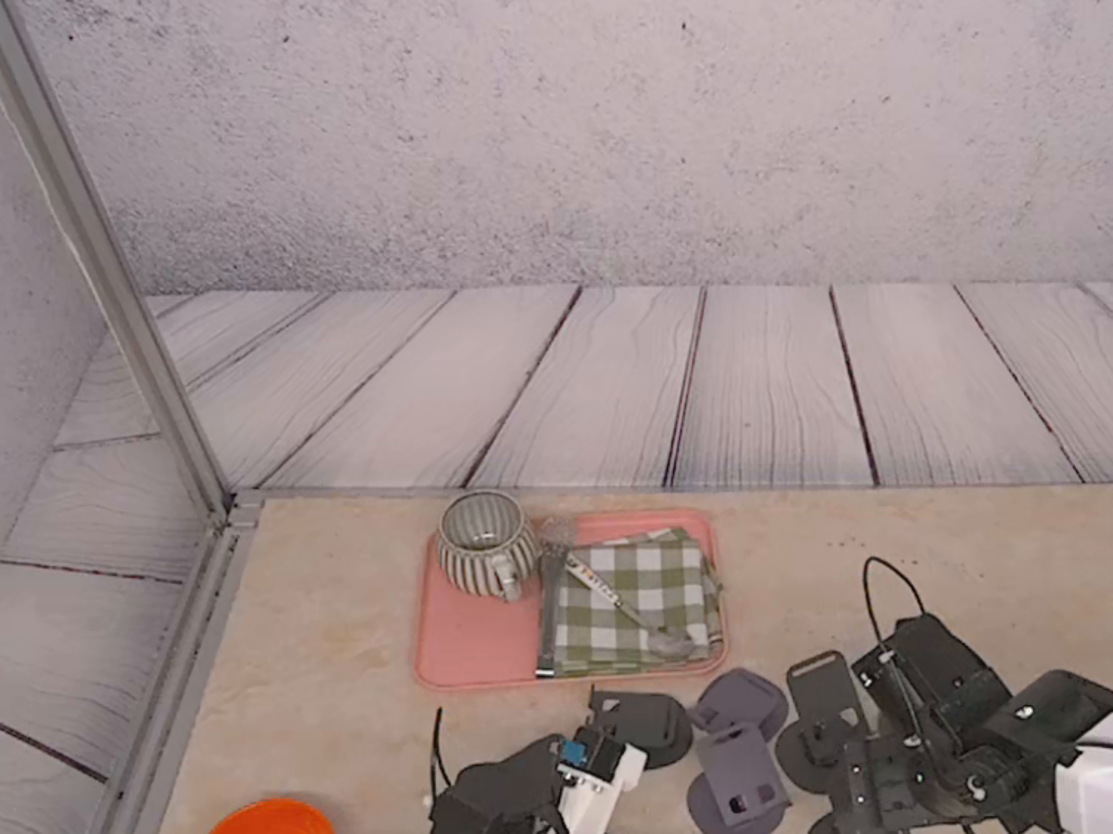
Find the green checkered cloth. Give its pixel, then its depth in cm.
(666, 578), 114.4 cm
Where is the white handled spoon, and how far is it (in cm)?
(676, 643), 107.8 cm
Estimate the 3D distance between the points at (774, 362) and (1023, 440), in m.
0.30
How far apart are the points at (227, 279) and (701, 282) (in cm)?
45.3
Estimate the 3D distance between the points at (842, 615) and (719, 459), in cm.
23.6
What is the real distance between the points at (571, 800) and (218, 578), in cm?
61.3
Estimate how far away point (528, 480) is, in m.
1.27
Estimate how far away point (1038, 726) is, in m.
0.61
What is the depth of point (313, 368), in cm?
115.6
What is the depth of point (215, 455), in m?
1.24
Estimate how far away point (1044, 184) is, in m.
1.00
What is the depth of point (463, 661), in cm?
108.6
